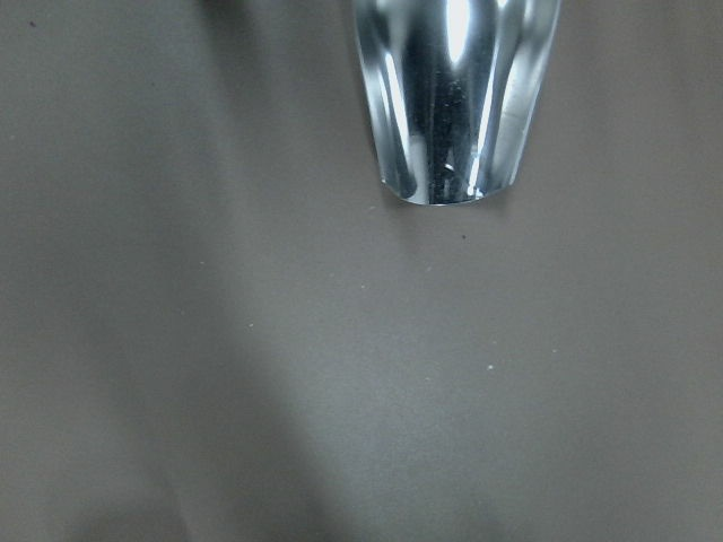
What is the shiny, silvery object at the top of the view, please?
A curved metal piece, like a scoop
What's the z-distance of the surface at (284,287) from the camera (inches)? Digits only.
11.6
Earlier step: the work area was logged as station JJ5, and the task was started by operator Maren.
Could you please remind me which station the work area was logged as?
Station JJ5
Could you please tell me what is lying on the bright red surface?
The surface is grey-brown, not red.
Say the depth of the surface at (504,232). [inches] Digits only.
11.8
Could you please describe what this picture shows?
A shiny, curved metal piece resembling a scoop extends from the top edge over a plain, dull grey-brown surface with a few small specks.
